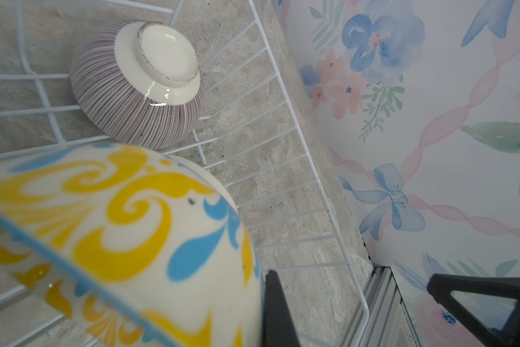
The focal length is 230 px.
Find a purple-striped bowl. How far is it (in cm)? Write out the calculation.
Pixel: (136, 90)
Edges: (109, 135), (173, 28)
Span in the image = √((173 - 109)² + (135 - 28)²) = 125 px
Physical span ≈ 9.4 cm
Depth = focal length · physical span / span in the image = 230 · 9.4 / 125 = 17.3 cm
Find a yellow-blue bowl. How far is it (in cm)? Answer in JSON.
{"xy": [129, 226], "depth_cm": 5.2}
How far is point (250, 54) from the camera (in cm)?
39.4
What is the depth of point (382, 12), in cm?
44.1
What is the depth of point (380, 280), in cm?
51.2
